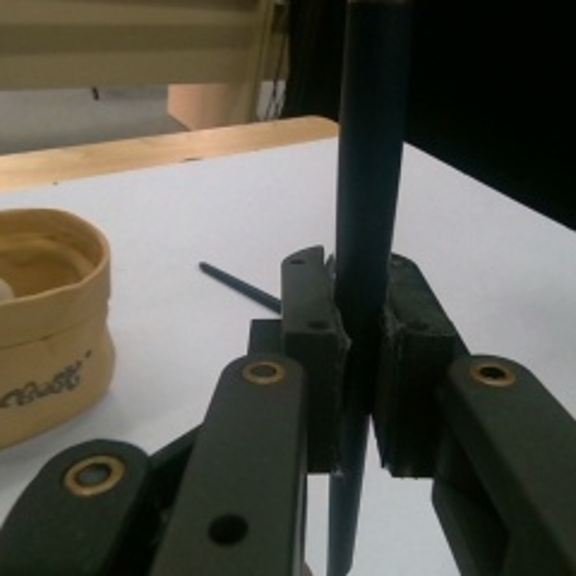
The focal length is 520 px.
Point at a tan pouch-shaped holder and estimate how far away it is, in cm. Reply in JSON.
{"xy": [6, 375], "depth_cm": 19.4}
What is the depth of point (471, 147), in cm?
113.5
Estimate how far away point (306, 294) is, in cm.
9.0
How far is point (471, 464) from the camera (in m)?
0.072
